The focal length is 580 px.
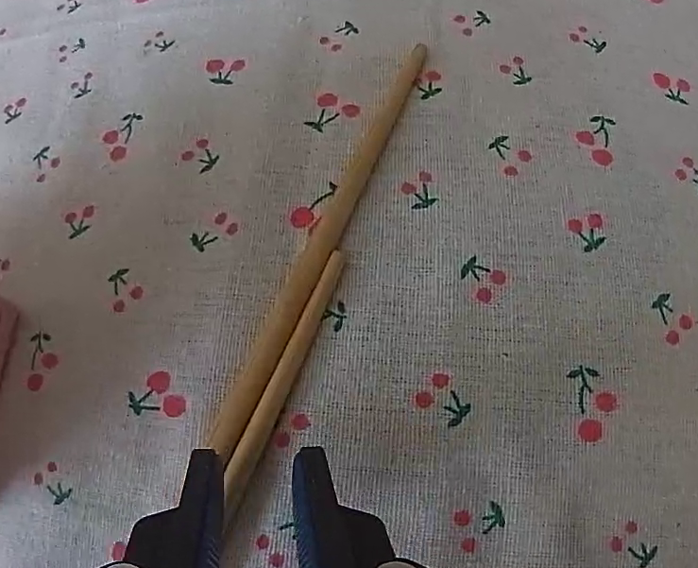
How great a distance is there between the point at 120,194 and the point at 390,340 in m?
0.094

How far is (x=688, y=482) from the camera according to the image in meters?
0.120

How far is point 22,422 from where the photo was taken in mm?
142

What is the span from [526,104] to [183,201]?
10.6cm

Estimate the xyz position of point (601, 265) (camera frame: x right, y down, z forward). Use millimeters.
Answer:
(67, -6, 144)

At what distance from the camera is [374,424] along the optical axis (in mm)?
134

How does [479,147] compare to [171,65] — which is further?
[171,65]

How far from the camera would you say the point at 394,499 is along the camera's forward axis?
127 mm

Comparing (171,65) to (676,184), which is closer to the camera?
(676,184)

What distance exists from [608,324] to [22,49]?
235 mm

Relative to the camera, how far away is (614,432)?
0.418 feet

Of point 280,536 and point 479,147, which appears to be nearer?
point 280,536

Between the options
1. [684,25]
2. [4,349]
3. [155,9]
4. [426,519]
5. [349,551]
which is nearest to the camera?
[349,551]

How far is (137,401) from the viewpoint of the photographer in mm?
142

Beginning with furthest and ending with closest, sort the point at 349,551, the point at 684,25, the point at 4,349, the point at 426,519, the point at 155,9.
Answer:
the point at 155,9, the point at 684,25, the point at 4,349, the point at 426,519, the point at 349,551

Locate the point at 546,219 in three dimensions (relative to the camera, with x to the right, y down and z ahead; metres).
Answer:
(0.053, -0.017, 0.150)

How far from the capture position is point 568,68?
168mm

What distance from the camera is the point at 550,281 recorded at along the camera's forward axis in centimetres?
14.4

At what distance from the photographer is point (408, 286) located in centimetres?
14.7

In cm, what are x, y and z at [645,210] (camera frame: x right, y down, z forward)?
(8.4, -2.1, 14.8)

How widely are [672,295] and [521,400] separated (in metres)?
0.052

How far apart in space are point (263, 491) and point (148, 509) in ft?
0.099

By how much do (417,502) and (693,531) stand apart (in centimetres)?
7.2
